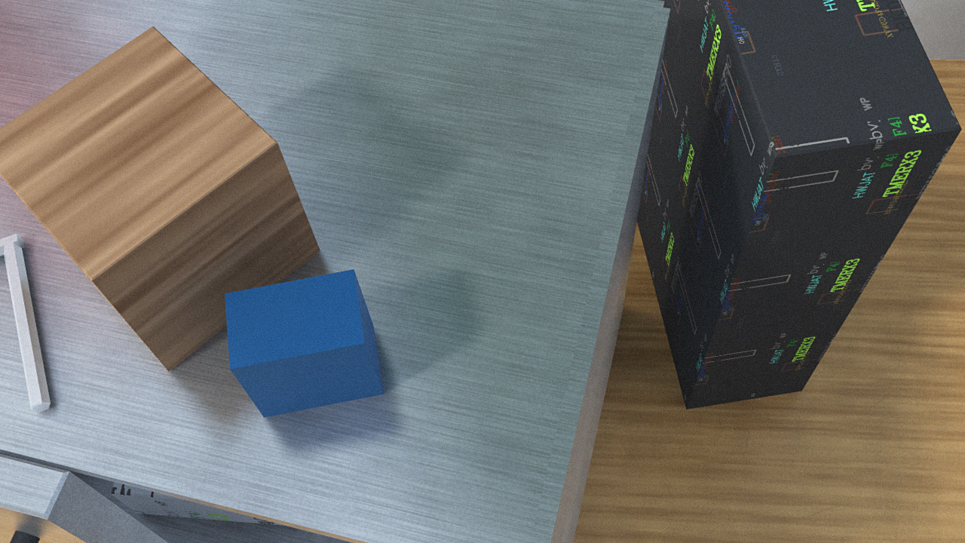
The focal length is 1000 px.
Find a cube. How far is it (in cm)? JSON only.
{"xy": [158, 192], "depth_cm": 25.3}
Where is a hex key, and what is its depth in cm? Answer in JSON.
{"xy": [26, 322], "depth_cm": 29.7}
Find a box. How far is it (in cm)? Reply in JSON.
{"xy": [780, 179], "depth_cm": 33.8}
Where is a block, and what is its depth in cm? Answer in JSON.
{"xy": [303, 343], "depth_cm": 25.5}
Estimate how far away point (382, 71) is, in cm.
34.2
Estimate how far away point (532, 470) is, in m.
0.272
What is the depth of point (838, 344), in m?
0.542
